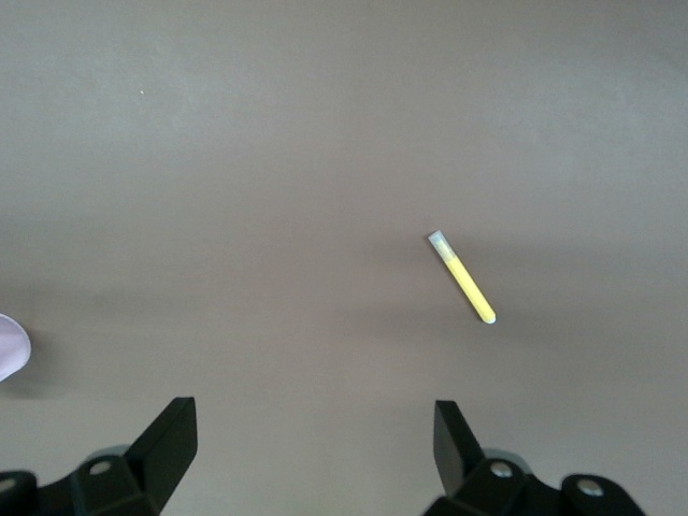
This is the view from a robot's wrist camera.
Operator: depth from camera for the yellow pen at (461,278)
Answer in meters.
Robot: 0.487 m
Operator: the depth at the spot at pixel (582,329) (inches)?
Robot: 20.4 in
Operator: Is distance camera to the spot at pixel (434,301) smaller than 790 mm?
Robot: yes
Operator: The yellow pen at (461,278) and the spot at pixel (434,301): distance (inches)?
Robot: 1.7 in
